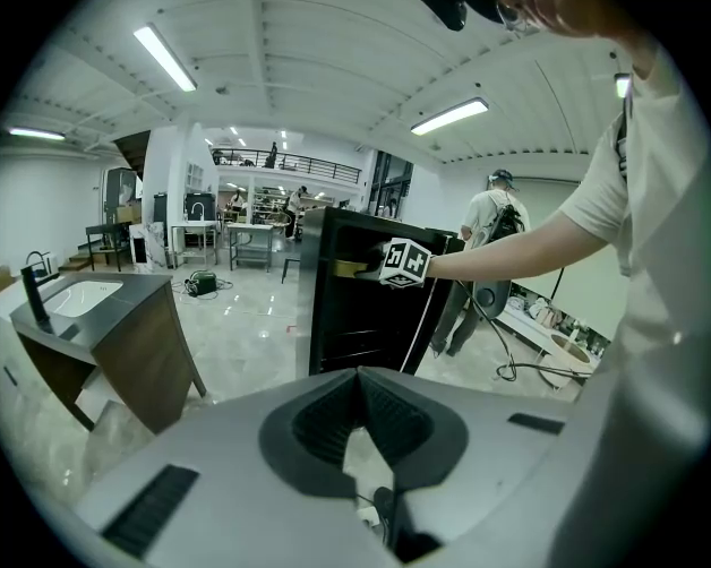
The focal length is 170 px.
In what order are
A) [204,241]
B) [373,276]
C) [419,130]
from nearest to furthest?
[373,276]
[419,130]
[204,241]

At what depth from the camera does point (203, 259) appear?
8.075 feet

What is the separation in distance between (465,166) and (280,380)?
450.7 centimetres

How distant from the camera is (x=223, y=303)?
1675mm

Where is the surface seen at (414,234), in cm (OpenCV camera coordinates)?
(16.4, -13.6, 44.9)

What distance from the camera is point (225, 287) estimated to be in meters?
1.989

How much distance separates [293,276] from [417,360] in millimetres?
2543

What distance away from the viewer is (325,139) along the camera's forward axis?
14.142 ft

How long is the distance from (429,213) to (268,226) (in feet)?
11.554

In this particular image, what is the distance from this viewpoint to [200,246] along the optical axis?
2335mm

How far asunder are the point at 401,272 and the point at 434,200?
13.774 ft

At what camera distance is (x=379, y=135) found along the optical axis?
103.74 inches

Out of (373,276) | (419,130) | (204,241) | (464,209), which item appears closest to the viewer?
(373,276)

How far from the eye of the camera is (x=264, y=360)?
3.788 feet

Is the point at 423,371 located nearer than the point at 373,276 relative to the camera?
No

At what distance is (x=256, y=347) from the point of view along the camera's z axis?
124.7cm

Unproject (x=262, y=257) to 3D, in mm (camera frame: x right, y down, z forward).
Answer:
(-1698, -483, 2869)

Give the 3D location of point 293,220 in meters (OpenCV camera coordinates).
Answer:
(-1.447, -1.502, 3.746)

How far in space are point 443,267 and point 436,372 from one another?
1413 mm

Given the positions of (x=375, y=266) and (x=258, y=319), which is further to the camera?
(x=258, y=319)

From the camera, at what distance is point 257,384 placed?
955 millimetres

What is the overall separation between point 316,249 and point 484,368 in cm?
201.3

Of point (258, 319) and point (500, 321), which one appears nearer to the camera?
point (258, 319)
